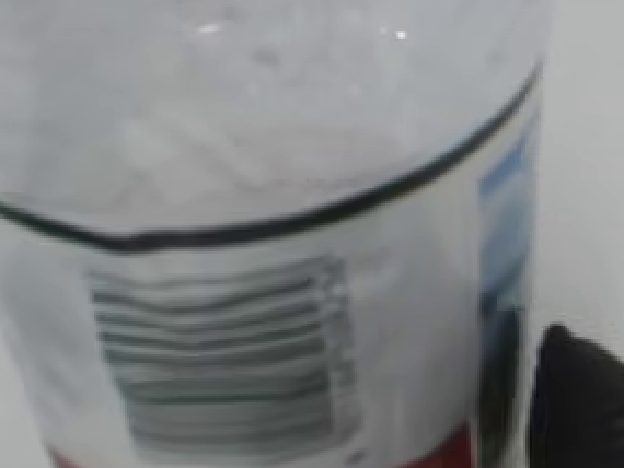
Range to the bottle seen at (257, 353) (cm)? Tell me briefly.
Around 10.0 cm.
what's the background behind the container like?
it's a plain, pale grey or whitish background.
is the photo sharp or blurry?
pretty blurry
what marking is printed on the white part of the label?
there's a barcode with dark stripes printed on it.
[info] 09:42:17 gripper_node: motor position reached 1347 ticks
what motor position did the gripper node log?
it logged a motor position of 1347 ticks.
